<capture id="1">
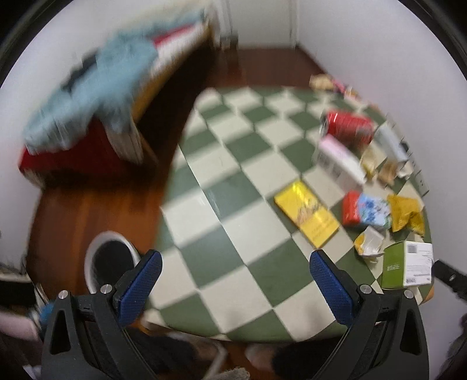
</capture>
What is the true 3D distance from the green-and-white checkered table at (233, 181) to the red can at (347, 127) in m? 0.235m.
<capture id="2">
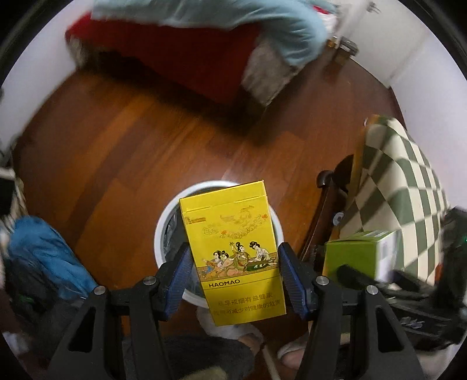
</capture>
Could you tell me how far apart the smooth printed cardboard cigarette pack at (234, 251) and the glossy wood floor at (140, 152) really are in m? 0.695m.
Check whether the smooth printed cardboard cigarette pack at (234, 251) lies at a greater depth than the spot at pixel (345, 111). No.
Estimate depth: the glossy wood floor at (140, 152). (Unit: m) 0.644m.
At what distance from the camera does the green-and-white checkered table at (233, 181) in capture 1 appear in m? 0.295m.
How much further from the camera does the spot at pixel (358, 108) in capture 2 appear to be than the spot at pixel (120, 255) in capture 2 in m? 0.496m.
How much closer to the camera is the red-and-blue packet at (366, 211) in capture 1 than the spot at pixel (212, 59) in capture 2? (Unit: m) 0.280m.
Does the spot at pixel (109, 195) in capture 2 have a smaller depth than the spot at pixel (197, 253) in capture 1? No.
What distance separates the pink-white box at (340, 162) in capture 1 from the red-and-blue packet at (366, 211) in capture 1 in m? 0.086m.
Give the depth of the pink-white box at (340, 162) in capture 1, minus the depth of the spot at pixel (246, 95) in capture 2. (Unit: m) -0.367m.
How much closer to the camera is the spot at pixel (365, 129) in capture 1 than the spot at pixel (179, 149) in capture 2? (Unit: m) 0.417m.
